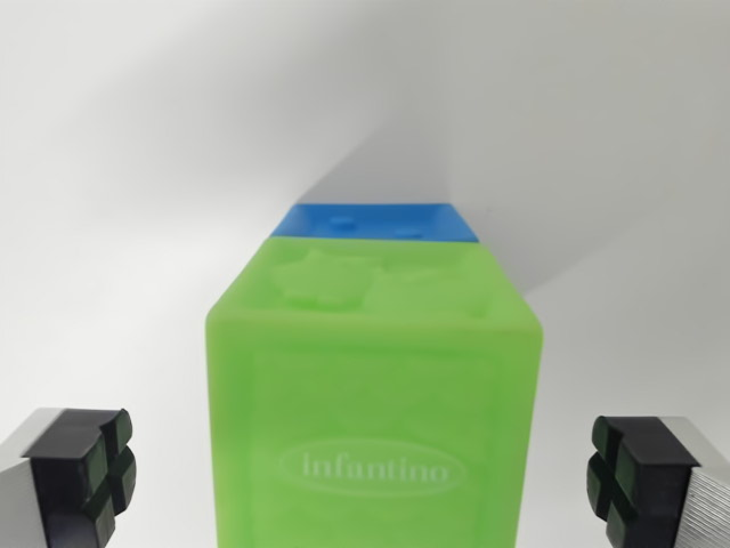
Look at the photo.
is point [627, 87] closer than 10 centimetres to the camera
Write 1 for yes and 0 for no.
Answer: 0
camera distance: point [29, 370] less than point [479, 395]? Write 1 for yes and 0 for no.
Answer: 0
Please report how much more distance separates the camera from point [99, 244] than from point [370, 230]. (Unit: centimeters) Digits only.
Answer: 3.0
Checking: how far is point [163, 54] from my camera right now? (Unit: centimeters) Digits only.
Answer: 17.7
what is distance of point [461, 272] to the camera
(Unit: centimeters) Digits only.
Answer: 12.1
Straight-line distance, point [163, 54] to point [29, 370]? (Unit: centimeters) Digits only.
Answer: 12.1
